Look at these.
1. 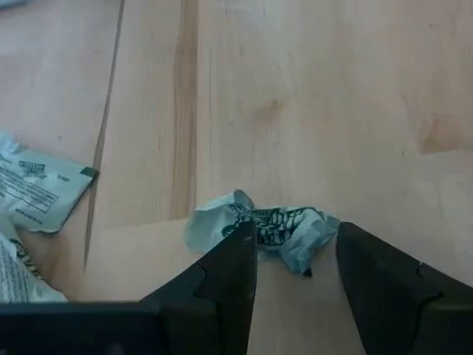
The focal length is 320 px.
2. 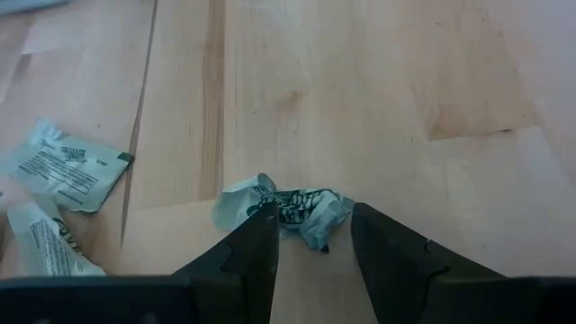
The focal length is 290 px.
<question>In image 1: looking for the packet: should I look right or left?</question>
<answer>left</answer>
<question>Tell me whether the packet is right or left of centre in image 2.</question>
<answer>left</answer>
